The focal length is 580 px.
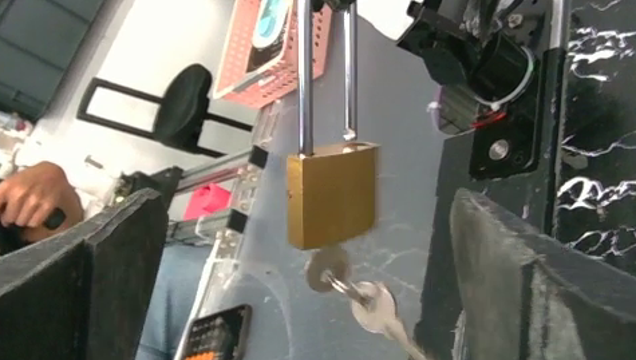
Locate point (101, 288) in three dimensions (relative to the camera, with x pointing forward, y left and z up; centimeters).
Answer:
(10.9, 4.0, -2.0)

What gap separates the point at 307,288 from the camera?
0.683m

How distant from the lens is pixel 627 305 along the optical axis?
7.1 cm

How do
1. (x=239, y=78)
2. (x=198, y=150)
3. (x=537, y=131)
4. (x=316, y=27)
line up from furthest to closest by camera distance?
(x=198, y=150) → (x=239, y=78) → (x=316, y=27) → (x=537, y=131)

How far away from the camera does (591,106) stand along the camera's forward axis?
46.9 centimetres

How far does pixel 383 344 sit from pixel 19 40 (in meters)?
2.006

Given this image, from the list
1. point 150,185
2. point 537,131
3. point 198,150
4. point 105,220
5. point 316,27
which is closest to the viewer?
point 105,220

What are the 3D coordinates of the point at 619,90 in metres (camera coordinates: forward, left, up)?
(0.453, -0.243, 0.072)

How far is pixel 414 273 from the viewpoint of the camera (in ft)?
1.812

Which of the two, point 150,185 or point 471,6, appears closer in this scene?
point 471,6

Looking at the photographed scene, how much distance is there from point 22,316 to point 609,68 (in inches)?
19.38

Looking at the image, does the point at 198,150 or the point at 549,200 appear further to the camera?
the point at 198,150

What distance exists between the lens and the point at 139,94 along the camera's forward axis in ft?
7.021

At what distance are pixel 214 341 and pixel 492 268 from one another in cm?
71.7

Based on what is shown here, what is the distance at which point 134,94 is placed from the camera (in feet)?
6.999

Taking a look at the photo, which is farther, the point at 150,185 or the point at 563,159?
the point at 150,185

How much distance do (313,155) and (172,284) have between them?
2.961 ft

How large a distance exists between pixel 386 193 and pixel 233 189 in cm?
36.3

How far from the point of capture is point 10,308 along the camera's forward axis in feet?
0.263

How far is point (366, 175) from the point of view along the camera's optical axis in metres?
0.165

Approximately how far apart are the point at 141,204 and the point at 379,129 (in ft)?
1.926

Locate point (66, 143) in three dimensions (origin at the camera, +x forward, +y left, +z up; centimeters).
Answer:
(212.4, 91.0, 13.3)

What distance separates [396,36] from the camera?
1.574ft
